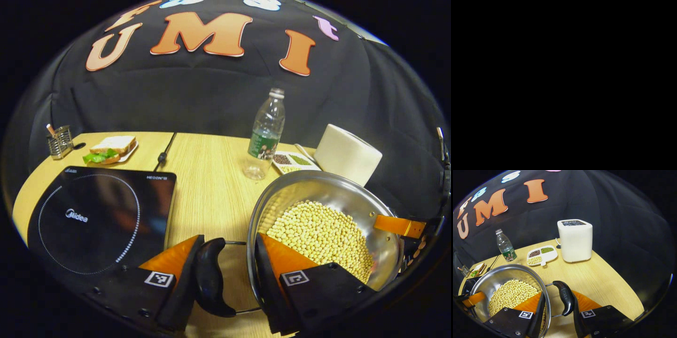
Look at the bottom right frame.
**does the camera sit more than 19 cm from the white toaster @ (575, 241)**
yep

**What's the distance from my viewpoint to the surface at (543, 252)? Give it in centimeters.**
approx. 39.7 cm

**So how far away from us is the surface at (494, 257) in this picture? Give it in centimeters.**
approx. 47.4 cm

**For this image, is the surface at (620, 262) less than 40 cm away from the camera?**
nope

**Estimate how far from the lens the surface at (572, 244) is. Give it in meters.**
approx. 0.273 m

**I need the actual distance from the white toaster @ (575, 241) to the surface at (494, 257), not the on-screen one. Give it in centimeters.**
approx. 66.6 cm

